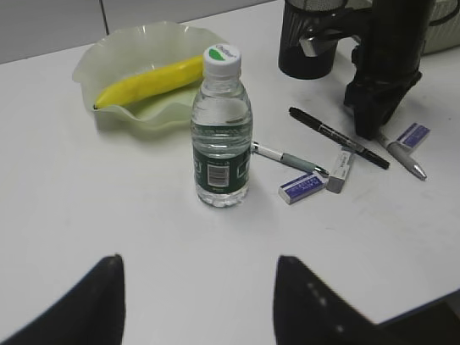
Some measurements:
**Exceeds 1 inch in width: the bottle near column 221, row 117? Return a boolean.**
True

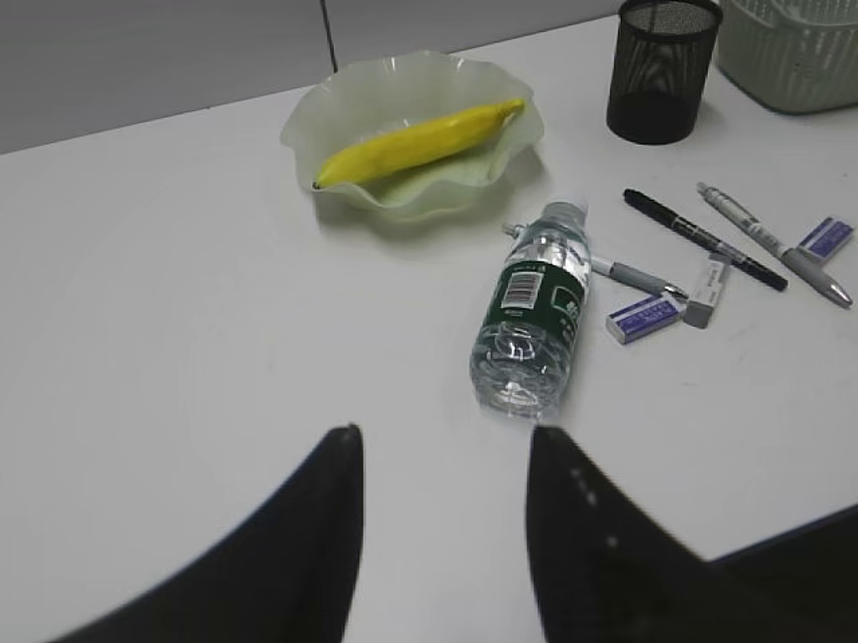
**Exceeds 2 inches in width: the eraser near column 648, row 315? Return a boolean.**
False

